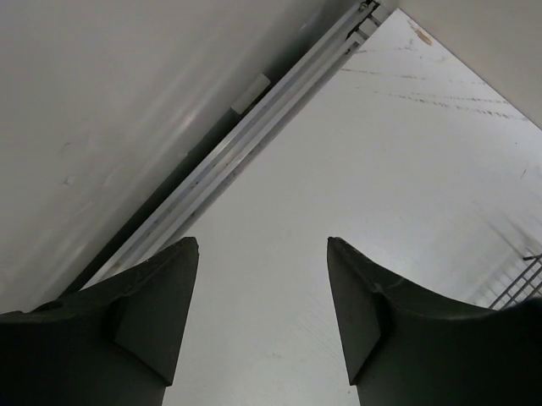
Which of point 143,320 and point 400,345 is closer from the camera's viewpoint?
point 400,345

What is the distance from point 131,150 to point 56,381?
0.329 metres

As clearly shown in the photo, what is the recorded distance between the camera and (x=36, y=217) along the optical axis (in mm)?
302

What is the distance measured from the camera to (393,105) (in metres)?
0.463

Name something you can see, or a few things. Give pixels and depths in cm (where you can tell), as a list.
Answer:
- dish rack (529, 279)
- metal rail (254, 128): 46.1 cm

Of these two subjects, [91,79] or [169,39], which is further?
[169,39]

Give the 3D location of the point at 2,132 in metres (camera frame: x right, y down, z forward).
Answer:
(-0.168, -0.047, 0.203)

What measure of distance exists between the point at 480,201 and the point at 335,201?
20.2cm

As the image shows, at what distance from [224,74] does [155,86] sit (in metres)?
0.121

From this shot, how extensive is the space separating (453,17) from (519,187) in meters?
0.245

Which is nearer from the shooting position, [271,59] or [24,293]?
[24,293]

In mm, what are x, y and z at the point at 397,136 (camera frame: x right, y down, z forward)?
(173, -99, 460)

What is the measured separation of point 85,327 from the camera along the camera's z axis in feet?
0.209

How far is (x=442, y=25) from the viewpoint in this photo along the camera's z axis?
0.436 m

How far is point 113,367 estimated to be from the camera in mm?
74

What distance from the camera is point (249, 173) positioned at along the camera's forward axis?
45.7 centimetres

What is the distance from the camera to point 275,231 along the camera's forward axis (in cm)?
45.1

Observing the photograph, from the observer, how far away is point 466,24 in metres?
0.410
